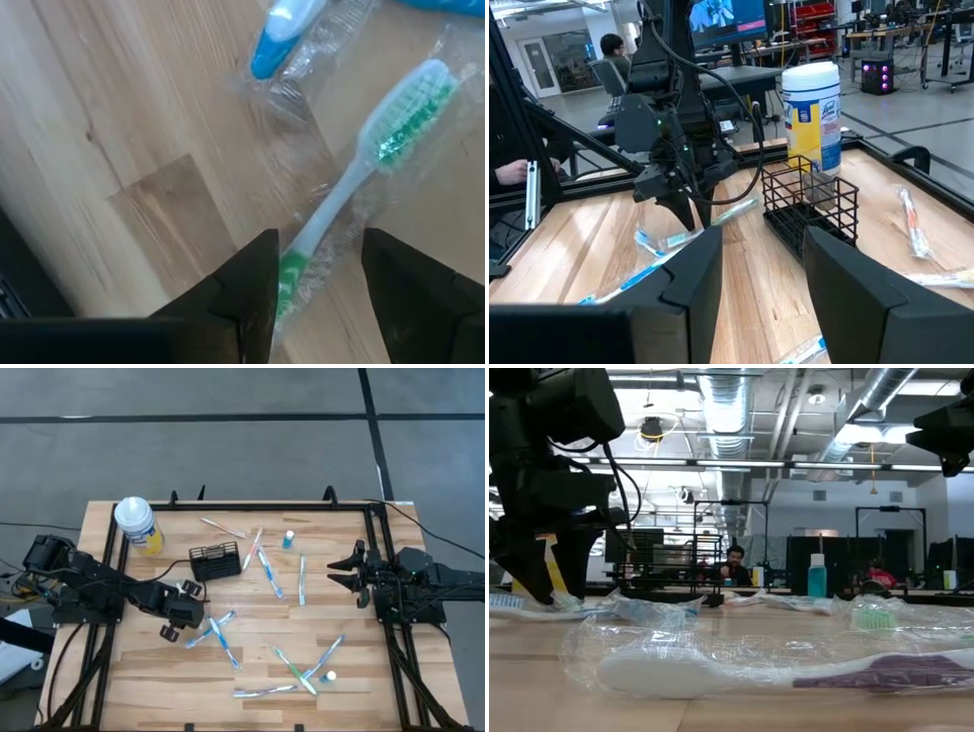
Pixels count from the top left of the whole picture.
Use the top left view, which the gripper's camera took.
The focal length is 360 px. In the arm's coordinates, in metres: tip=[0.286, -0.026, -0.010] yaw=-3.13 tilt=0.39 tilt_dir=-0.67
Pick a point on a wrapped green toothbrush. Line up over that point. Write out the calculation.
Wrapped green toothbrush: pixel (363, 176)
Where the gripper would land: (327, 234)
Error right in the picture: about 0.010 m
Error up in the picture: about 0.019 m
Picture right, in the arm's axes = (cos(yaw), sin(yaw)) = (cos(-3.13), sin(-3.13)) = (-1.000, -0.012)
Picture up, in the arm's axes = (-sin(yaw), cos(yaw)) = (0.012, -1.000)
Move = error right * picture right + error up * picture up = 0.010 * (-1.000, -0.012) + 0.019 * (0.012, -1.000) = (-0.010, -0.019) m
New position = tip + move = (0.286, -0.026) + (-0.010, -0.019) = (0.276, -0.045) m
Distance to move = sqrt((-0.010)^2 + (-0.019)^2) = 0.021 m
Lined up to begin with (within 0.02 m)? 0.021 >= 0.02, so no
